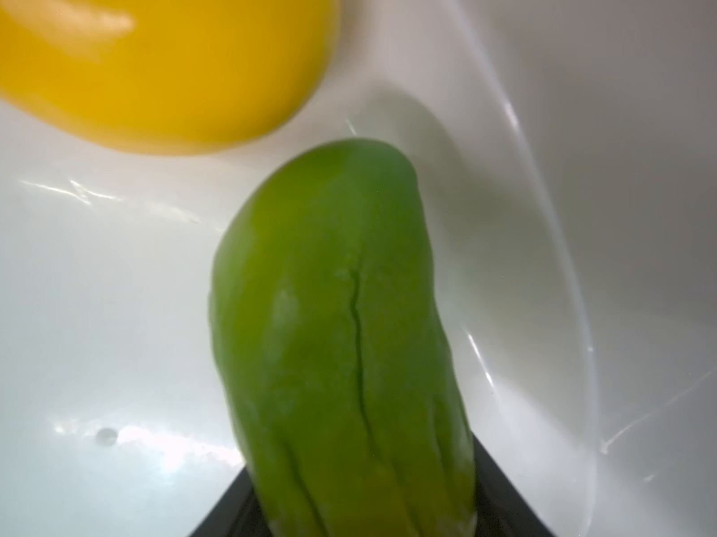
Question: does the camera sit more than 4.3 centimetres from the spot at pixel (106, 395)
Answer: Yes.

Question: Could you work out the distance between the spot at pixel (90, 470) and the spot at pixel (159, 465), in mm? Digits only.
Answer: 19

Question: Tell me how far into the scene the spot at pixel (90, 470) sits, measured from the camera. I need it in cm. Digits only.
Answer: 9.2

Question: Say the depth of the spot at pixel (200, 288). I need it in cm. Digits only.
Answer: 8.4

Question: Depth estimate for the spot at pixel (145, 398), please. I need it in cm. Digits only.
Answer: 8.9

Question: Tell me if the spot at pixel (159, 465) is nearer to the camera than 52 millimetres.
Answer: No.

